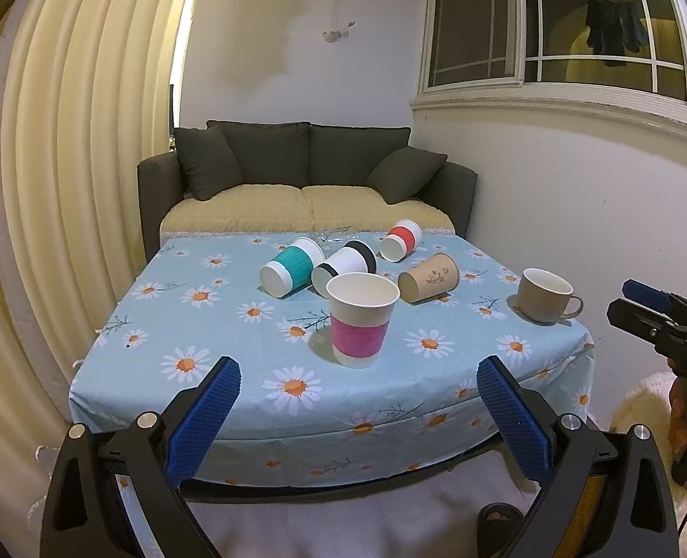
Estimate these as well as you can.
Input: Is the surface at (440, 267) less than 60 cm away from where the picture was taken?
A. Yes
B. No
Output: A
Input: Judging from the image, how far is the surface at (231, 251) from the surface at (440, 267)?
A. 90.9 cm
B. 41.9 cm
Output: B
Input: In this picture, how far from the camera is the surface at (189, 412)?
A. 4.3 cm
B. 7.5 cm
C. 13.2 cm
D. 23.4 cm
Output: B
